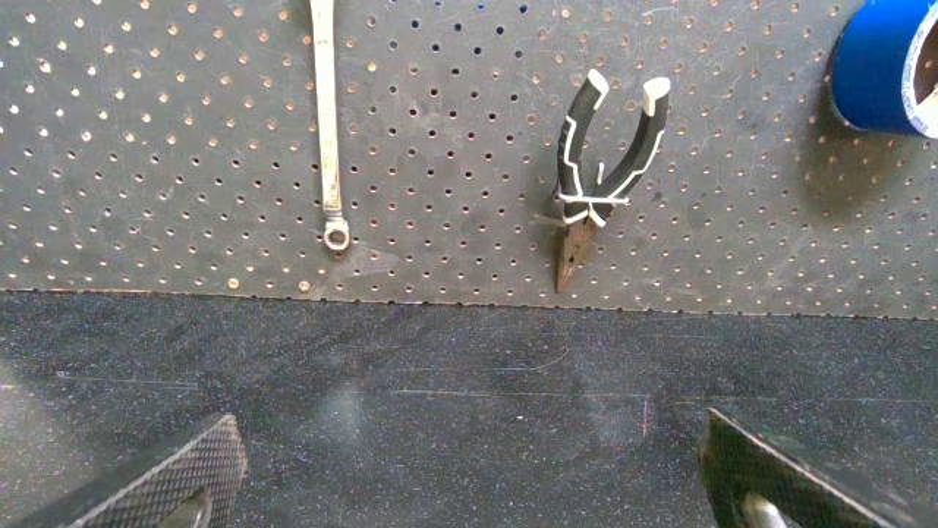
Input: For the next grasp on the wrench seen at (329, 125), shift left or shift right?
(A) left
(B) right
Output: (A)
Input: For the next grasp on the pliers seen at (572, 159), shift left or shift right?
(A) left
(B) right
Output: (B)
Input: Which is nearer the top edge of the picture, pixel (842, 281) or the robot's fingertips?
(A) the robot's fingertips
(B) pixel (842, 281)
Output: (B)
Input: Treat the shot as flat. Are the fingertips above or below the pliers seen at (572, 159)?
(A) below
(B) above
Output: (A)
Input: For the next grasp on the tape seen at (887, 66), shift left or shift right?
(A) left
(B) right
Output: (B)
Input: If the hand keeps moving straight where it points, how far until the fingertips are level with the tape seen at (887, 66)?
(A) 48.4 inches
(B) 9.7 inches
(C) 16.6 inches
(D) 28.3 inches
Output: (B)
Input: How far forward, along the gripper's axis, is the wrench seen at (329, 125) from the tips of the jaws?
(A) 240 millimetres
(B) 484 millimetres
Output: (A)
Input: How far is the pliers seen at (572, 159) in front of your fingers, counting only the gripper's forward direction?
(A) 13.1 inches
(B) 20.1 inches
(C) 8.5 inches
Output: (C)
